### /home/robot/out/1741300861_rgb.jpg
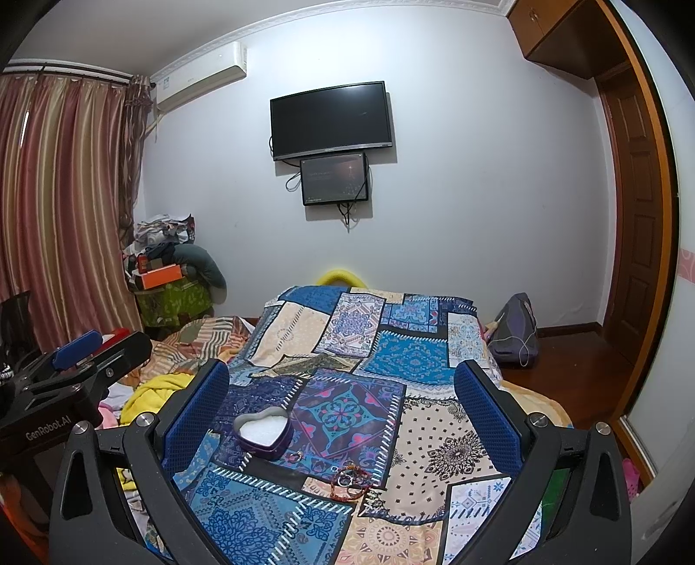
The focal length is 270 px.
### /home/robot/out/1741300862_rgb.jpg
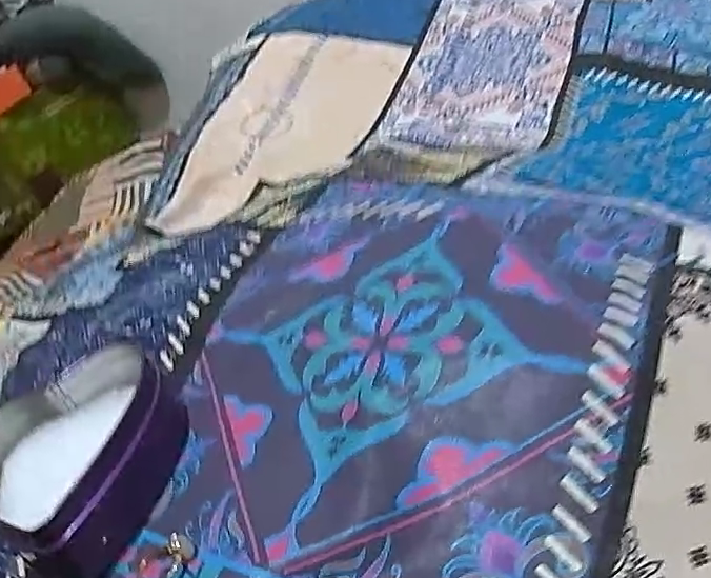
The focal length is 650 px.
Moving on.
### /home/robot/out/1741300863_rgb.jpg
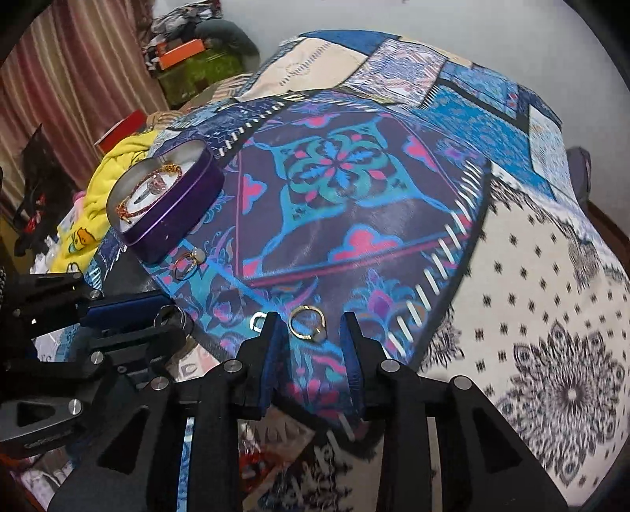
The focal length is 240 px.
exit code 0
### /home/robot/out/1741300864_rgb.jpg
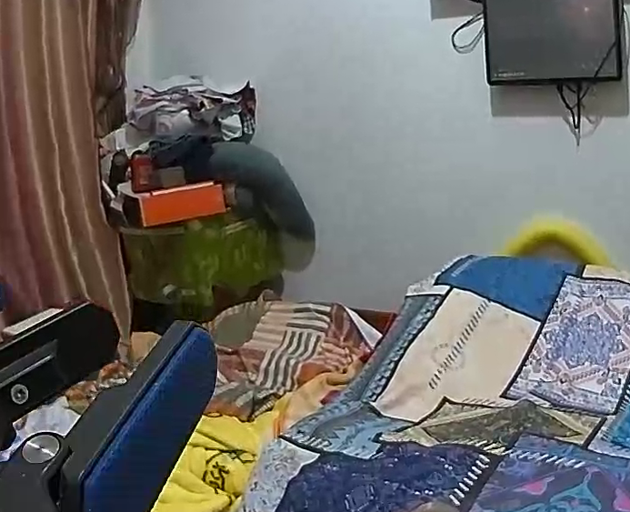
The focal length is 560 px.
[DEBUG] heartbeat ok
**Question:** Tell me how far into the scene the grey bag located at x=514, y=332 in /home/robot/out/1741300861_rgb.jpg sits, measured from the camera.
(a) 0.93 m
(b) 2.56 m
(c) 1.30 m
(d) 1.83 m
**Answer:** (c)

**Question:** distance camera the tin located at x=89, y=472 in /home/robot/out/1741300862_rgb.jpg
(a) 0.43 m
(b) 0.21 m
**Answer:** (b)

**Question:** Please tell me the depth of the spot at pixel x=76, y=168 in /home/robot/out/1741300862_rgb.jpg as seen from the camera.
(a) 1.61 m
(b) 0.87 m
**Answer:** (a)

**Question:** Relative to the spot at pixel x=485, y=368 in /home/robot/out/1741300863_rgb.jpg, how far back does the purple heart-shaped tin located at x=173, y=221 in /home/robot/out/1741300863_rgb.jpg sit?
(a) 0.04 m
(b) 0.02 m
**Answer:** (a)

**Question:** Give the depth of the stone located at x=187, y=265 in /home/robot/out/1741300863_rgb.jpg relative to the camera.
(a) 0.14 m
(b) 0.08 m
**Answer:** (a)

